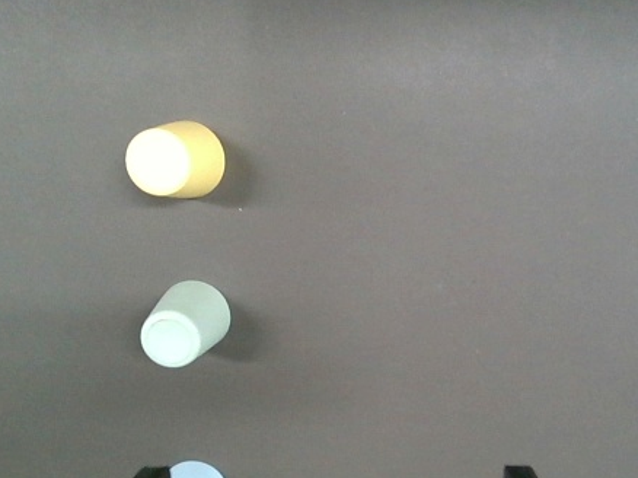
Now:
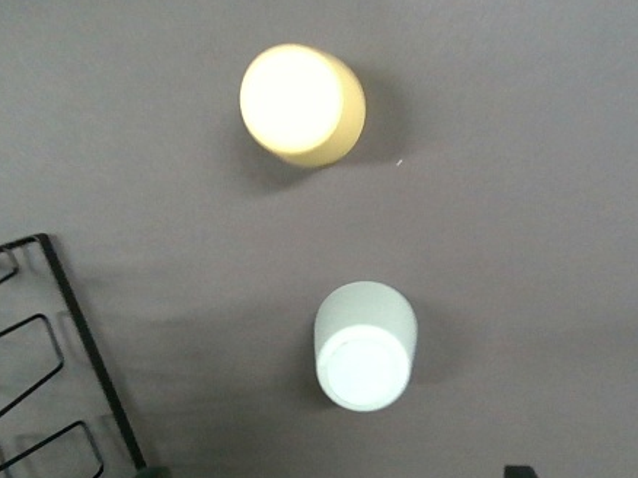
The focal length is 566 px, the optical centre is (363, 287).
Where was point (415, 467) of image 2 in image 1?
[211, 416]
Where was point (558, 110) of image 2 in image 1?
[353, 202]
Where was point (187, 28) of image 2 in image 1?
[115, 82]
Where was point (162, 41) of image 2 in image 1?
[96, 86]
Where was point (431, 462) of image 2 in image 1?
[223, 416]
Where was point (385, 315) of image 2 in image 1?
[200, 307]
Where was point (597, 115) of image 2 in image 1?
[378, 213]
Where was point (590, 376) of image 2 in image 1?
[342, 383]
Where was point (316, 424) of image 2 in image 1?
[147, 370]
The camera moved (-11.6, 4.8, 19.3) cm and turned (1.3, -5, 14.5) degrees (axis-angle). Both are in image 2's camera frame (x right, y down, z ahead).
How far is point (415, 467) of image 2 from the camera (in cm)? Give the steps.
Match in image 1: (211, 416)
Lens distortion: small
Corrected for the turn = (211, 416) rotated by (-1.3, 5, -14.5) degrees = (300, 455)
Parallax in x = 300 − 415 = -115 px
Pixels from centre = 300 − 363 = -63 px
Depth = (focal length × move right − pixels from centre × move ahead) / parallax = (566 × (-11.6) − (-63) × 19.3) / (-115) = (-6565.6 − (-1215.9)) / (-115) = -5349.7 / (-115) = 46.5 cm
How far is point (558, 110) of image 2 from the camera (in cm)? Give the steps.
Match in image 1: (353, 202)
Lens distortion: small
Corrected for the turn = (353, 202) rotated by (-1.3, 5, -14.5) degrees = (383, 214)
Parallax in x = 383 − 558 = -175 px
Pixels from centre = 383 − 363 = 20 px
Depth = (focal length × move right − pixels from centre × move ahead) / parallax = (566 × (-11.6) − 20 × 19.3) / (-175) = (-6565.6 − 386) / (-175) = -6951.6 / (-175) = 39.7 cm
